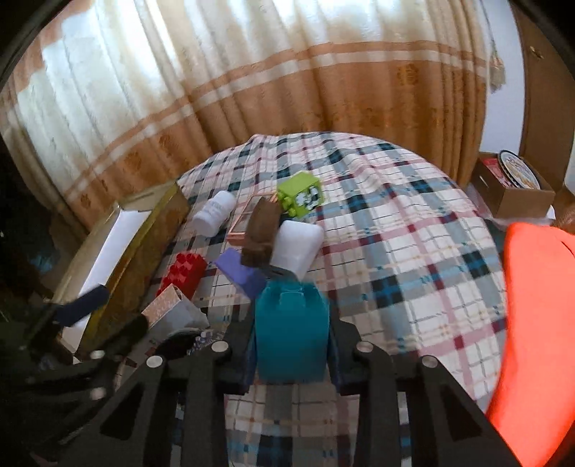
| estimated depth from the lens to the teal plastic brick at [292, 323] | 8.6 cm. |
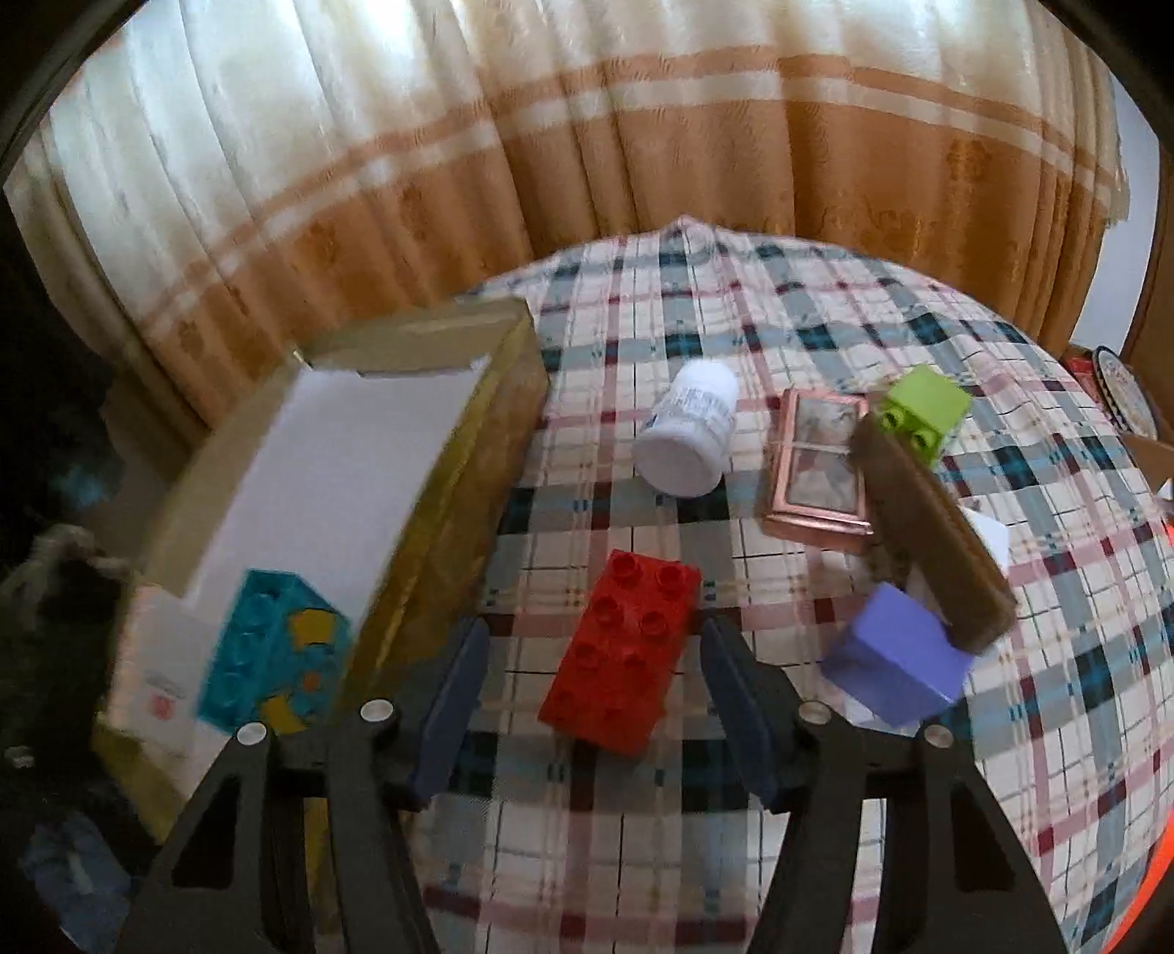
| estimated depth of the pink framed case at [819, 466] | 15.7 cm. |
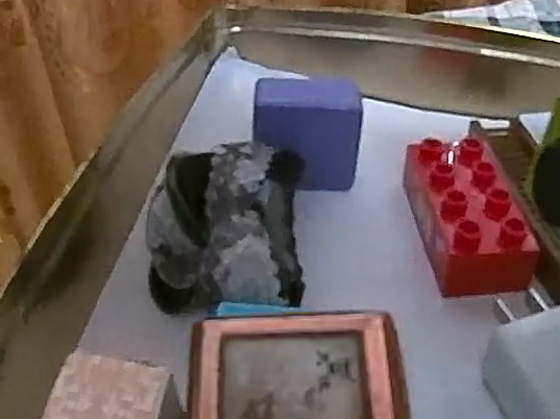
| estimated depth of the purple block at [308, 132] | 22.2 cm. |
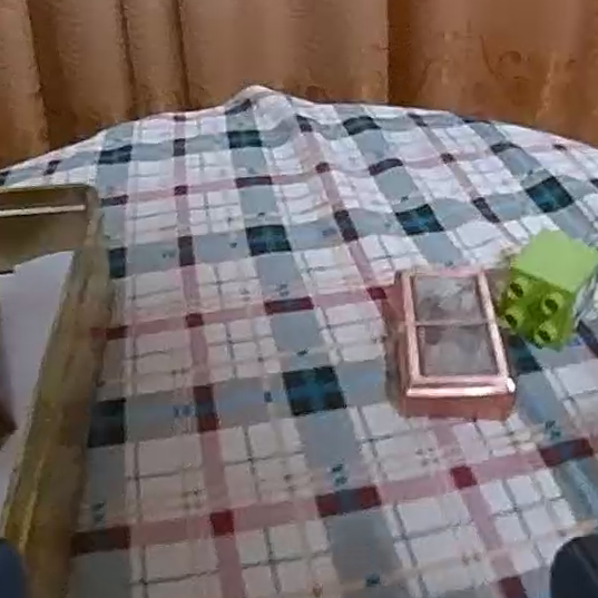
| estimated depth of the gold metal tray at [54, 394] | 19.5 cm. |
